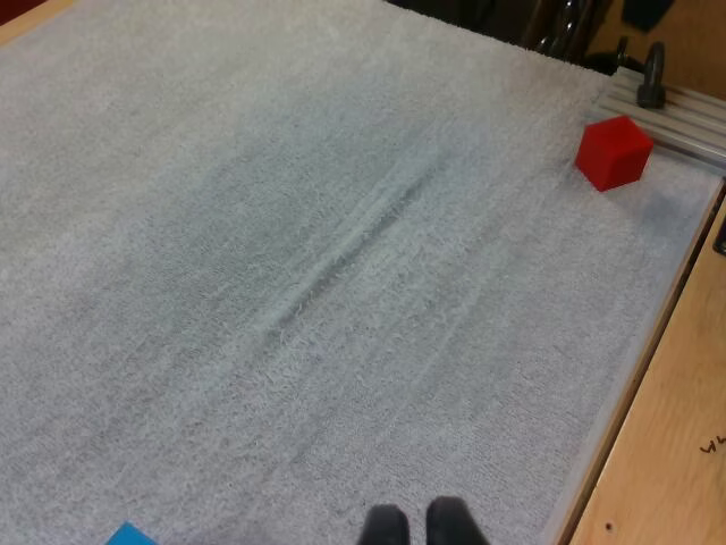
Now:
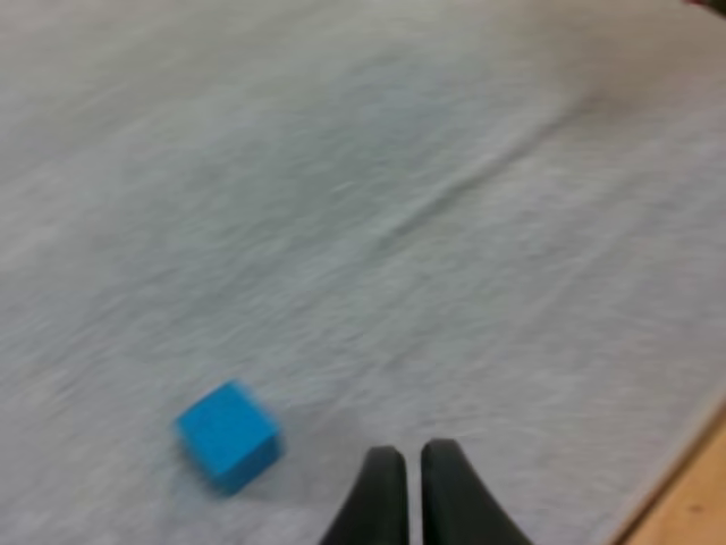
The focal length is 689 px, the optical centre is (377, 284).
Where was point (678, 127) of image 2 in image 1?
[527, 164]
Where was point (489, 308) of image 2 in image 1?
[383, 377]
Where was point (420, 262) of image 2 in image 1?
[308, 348]
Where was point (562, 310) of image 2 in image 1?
[452, 363]
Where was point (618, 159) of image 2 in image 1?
[478, 206]
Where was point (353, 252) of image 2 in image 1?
[240, 353]
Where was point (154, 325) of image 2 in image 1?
[46, 477]
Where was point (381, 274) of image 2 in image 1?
[272, 368]
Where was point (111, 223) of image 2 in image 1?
out of view
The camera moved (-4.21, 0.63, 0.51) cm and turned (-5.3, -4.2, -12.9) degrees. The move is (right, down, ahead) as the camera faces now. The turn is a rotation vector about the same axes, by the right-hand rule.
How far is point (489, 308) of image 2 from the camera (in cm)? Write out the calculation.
In image 1: (383, 377)
Lens distortion: small
With the camera's turn undone = (383, 377) rotated by (5.3, 4.2, 12.9) degrees = (419, 318)
Shift in x = 419 - 489 = -70 px
Pixels from centre = 419 - 377 = 42 px
Depth = (focal length * move right - pixels from centre * move ahead) / shift = (689 * (-4.21) - 42 * 0.51) / (-70) = (-2900.69 - 21.42) / (-70) = -2922.11 / (-70) = 41.7 cm
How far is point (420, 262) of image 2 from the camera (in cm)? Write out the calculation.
In image 1: (308, 348)
Lens distortion: small
With the camera's turn undone = (308, 348) rotated by (5.3, 4.2, 12.9) degrees = (353, 273)
Shift in x = 353 - 420 = -67 px
Pixels from centre = 353 - 377 = -24 px
Depth = (focal length * move right - pixels from centre * move ahead) / shift = (689 * (-4.21) - (-24) * 0.51) / (-67) = (-2900.69 - (-12.24)) / (-67) = -2888.45 / (-67) = 43.1 cm
